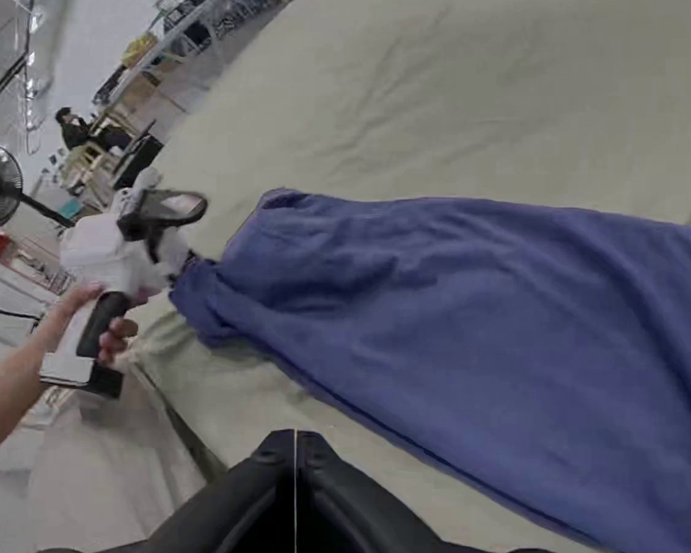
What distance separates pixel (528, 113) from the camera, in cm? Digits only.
28.2

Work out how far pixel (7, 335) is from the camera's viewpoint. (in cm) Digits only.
124.5

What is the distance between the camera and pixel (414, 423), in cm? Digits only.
20.9

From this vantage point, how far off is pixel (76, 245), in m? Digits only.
0.289

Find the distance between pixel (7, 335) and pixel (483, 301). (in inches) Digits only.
86.1

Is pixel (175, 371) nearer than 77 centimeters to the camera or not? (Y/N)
Y

